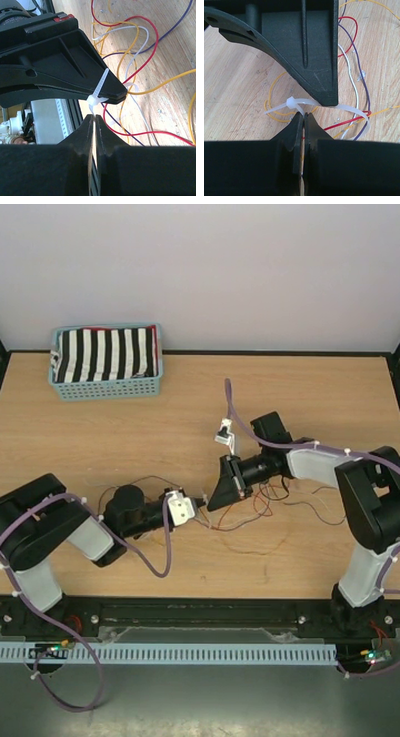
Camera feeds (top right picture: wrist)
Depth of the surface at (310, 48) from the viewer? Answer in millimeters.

Close to 122 millimeters.

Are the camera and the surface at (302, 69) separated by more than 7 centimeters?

Yes.

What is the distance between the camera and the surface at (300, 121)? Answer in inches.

I'd say 4.5 inches.

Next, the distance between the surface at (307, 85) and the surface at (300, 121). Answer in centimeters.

It comes to 2.8 centimeters.

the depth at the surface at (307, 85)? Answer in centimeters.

12.1 centimeters from the camera.

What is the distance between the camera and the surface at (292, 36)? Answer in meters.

About 0.123 meters from the camera.

